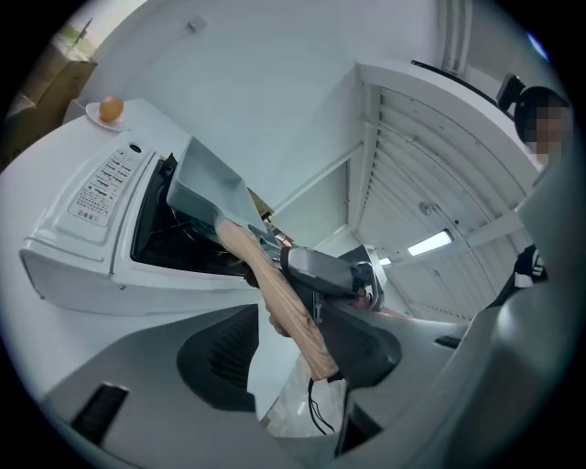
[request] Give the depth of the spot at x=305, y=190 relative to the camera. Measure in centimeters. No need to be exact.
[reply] 191 centimeters.
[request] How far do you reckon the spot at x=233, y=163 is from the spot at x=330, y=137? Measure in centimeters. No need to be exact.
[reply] 116 centimeters.
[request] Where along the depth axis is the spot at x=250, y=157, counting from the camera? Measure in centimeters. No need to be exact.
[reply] 118 centimeters.
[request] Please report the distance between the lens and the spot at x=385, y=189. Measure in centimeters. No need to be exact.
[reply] 234 centimeters.
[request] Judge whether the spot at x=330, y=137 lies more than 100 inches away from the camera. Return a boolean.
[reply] False
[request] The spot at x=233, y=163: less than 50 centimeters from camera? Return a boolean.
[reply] False
